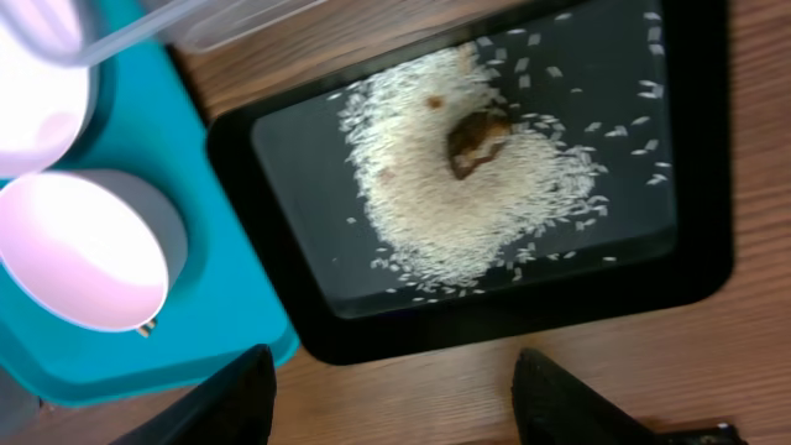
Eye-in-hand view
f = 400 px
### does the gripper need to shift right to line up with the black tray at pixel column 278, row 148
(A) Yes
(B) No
B

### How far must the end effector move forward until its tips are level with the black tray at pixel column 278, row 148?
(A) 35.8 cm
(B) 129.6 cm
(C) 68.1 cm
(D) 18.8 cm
D

